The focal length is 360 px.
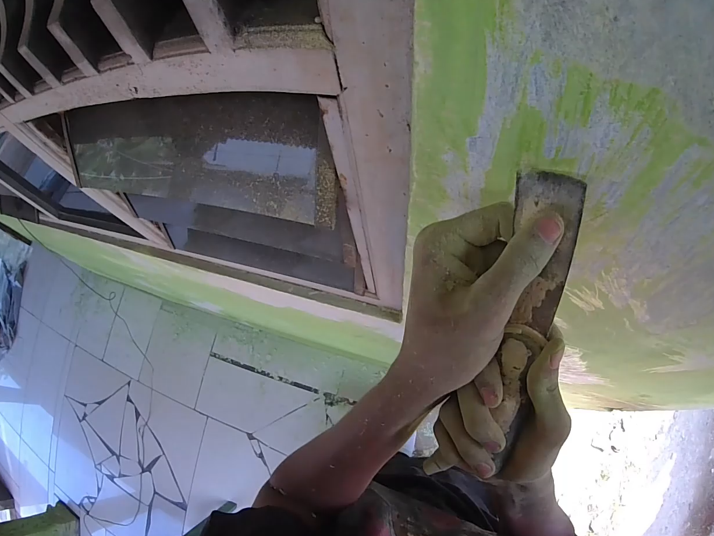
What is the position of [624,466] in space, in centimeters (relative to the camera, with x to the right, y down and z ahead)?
(189.7, 133.2, 170.1)

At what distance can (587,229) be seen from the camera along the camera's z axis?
0.186 metres

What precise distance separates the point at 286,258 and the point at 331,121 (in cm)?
41.5

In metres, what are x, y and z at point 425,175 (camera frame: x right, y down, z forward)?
(0.039, -0.055, 0.203)

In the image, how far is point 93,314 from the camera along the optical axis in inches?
90.95

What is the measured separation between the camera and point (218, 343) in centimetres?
210.6

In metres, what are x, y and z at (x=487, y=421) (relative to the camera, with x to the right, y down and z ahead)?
(0.074, 0.086, 0.180)

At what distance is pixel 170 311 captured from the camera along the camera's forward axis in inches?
85.99

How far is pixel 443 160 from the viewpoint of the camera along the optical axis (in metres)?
0.184

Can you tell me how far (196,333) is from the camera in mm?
2131

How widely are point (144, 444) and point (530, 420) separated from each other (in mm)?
2594

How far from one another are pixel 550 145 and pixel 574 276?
0.491 ft

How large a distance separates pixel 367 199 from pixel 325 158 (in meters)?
0.051

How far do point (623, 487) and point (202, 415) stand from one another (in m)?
2.963

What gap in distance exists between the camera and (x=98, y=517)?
175.8cm

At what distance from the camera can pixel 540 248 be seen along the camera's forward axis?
158 millimetres

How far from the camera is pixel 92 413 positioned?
199.7 cm
